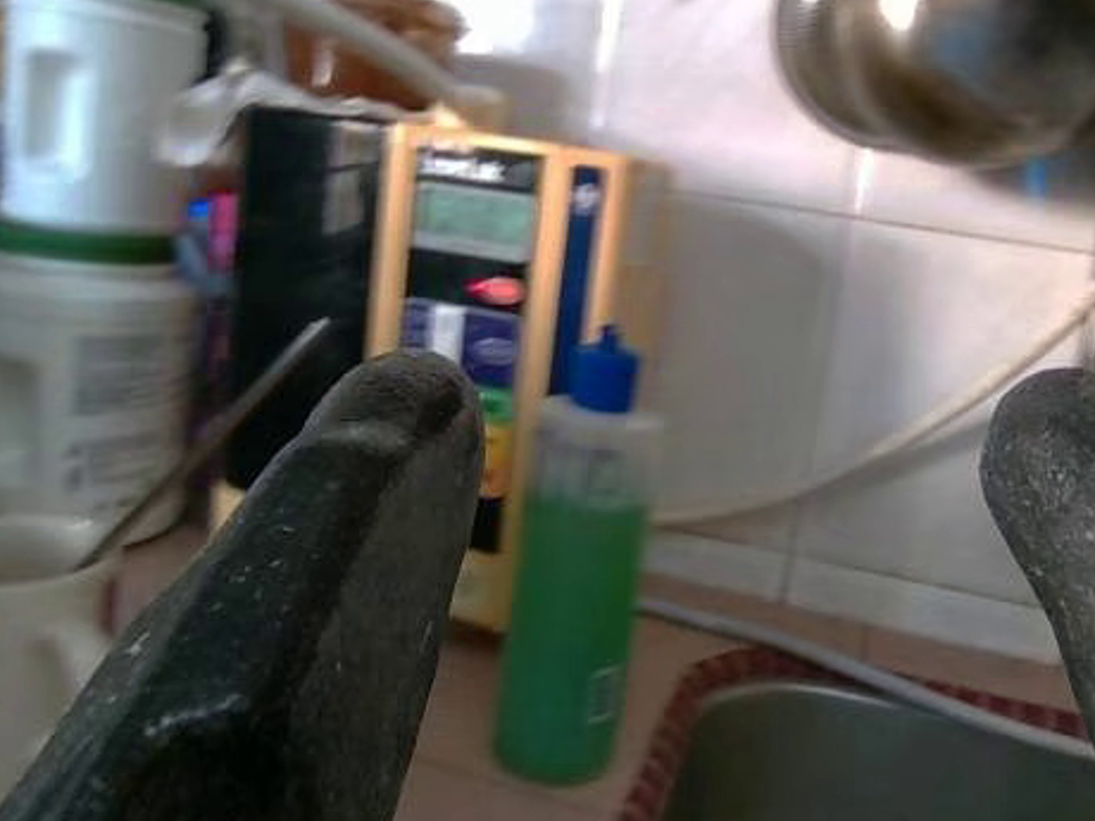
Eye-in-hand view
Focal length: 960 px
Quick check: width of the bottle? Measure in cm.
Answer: 5.5 cm
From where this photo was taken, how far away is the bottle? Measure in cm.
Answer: 42.4 cm
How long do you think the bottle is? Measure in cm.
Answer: 21.2 cm
